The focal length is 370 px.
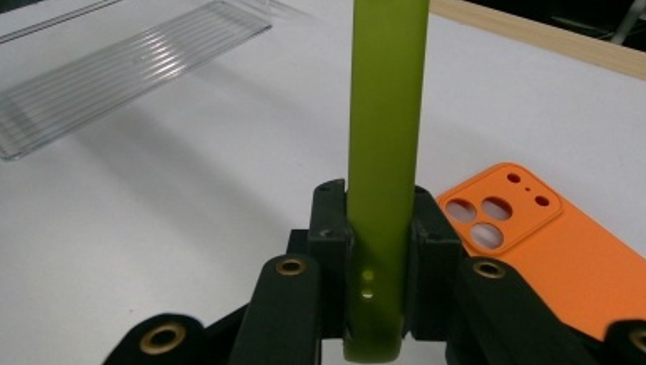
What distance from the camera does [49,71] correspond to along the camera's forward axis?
337 mm

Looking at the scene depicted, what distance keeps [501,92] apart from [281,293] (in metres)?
0.282

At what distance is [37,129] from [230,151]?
0.515ft

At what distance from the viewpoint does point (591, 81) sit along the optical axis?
0.949ft

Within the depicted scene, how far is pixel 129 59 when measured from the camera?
1.124ft

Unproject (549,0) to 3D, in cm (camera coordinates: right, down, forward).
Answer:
(76.6, -61.4, 119.9)

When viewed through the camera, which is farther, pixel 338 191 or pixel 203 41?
pixel 203 41

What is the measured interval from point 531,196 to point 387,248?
0.163 meters

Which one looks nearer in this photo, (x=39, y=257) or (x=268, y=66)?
(x=39, y=257)

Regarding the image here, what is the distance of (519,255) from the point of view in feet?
0.608

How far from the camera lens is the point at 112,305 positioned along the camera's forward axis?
18.7 cm

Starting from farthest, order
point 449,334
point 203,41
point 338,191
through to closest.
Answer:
1. point 203,41
2. point 338,191
3. point 449,334

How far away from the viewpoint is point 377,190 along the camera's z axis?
3.20 inches

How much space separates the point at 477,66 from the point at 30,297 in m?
0.349

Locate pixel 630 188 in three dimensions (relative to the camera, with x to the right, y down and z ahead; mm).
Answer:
(189, 4, 217)

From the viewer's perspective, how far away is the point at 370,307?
0.087 m

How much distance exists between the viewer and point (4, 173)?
0.252 meters

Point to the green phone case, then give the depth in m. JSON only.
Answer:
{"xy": [385, 149], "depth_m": 0.079}
